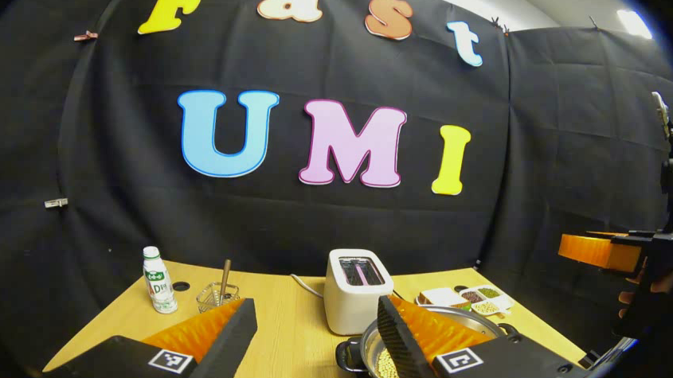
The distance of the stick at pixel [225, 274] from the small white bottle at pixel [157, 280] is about 16.9 centimetres.
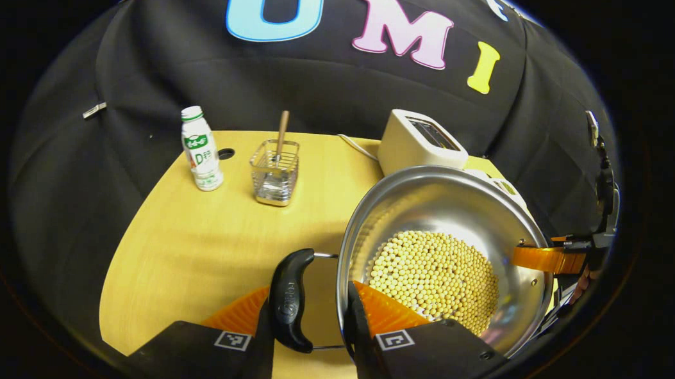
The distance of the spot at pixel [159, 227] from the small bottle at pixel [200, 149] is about 19.3 centimetres.
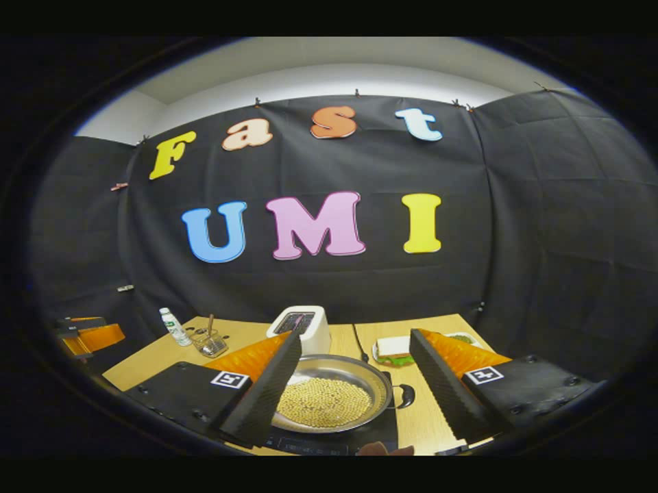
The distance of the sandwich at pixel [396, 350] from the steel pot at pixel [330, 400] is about 23.3 centimetres.
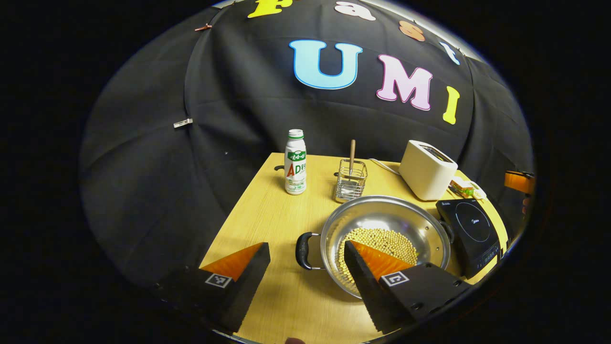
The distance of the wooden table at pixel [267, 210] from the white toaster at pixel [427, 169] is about 51.0 centimetres.
